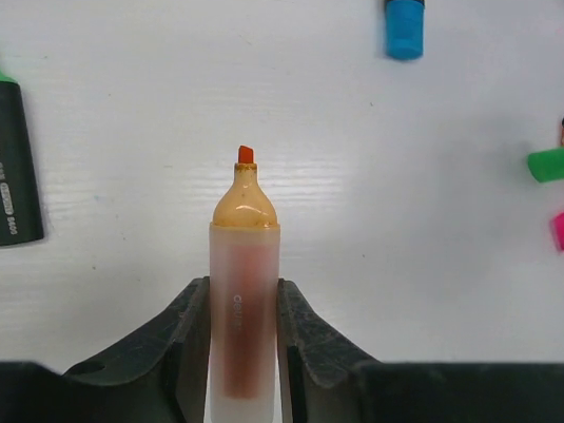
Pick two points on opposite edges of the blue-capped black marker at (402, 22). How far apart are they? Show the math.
Actual size ≈ 2.4 cm
Opposite edges: (386, 22), (423, 22)
Size in the image = 423 − 386 = 37 px
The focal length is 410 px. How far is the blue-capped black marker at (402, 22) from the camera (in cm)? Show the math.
Distance = focal length × actual size ÷ size in the image = 410 × 2.4 ÷ 37 = 26.6 cm
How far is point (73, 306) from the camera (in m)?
0.206
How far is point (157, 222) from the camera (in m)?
0.221
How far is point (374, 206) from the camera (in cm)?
27.0
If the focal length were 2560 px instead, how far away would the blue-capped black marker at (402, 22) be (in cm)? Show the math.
Distance = focal length × actual size ÷ size in the image = 2560 × 2.4 ÷ 37 = 166.1 cm
